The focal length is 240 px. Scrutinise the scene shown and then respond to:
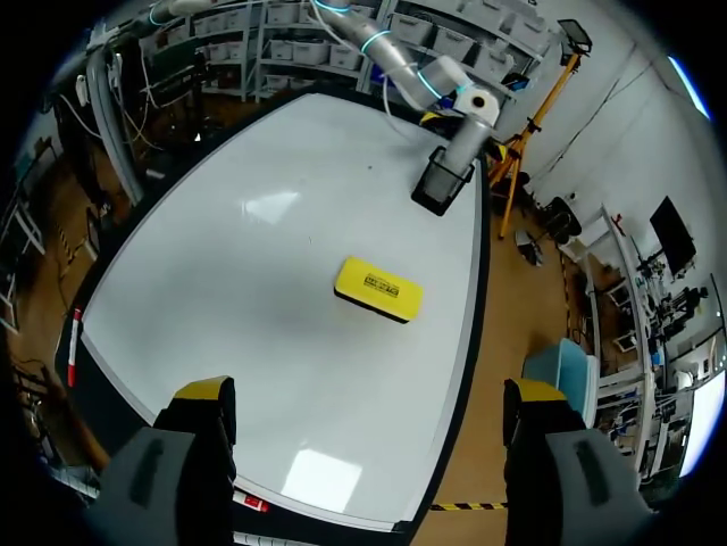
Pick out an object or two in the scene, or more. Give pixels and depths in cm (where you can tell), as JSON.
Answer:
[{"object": "holder", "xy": [443, 179], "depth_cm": 36.9}, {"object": "eraser", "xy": [377, 288], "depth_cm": 30.0}, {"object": "marker", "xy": [73, 347]}]

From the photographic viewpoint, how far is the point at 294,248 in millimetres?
326

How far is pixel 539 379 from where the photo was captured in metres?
1.01

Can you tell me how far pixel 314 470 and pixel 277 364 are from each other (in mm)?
134

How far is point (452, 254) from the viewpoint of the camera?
39.3 cm

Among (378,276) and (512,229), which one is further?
(512,229)

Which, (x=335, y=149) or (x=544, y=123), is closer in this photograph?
(x=335, y=149)

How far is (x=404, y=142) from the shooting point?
1.768ft

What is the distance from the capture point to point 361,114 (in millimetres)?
571

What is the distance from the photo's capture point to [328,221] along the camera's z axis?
0.36 meters

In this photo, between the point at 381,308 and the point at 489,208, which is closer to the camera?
the point at 381,308

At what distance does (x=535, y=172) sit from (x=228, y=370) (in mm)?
2847

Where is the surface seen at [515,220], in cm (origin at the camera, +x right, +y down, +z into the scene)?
(135.6, -54.4, 189.1)

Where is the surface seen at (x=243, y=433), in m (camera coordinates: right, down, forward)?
(-0.142, 0.175, 0.201)

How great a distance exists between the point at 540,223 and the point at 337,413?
267.2 centimetres

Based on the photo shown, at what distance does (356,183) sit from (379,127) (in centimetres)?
26.7

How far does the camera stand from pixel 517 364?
1221 mm

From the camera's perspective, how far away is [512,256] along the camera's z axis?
1637 millimetres
